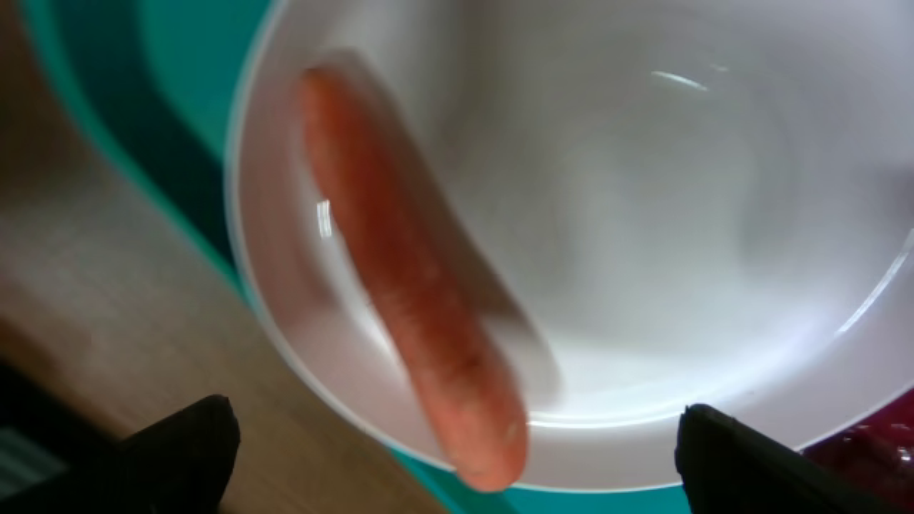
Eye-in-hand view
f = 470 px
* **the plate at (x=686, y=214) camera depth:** 126 mm
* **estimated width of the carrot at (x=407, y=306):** 22 mm
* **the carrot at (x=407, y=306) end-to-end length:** 129 mm
